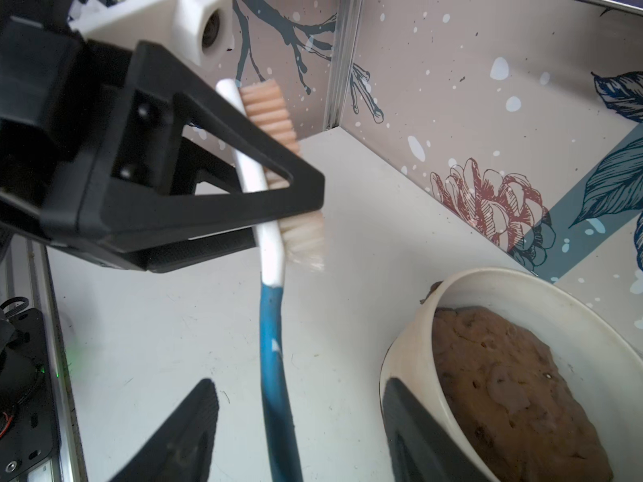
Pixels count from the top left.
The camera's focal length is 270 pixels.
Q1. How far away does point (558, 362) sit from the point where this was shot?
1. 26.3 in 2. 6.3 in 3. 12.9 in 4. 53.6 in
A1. 3

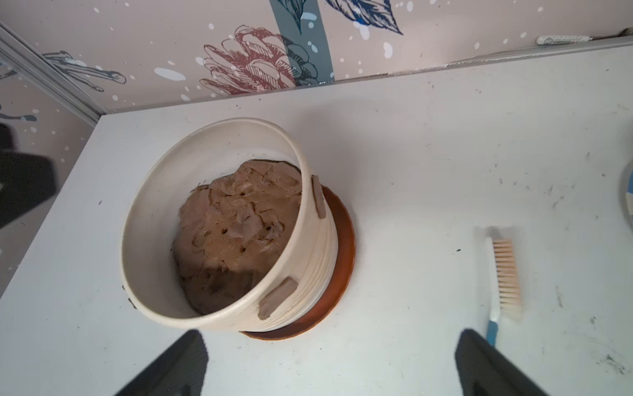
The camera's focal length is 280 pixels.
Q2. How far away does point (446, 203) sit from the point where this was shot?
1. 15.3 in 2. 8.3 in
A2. 1

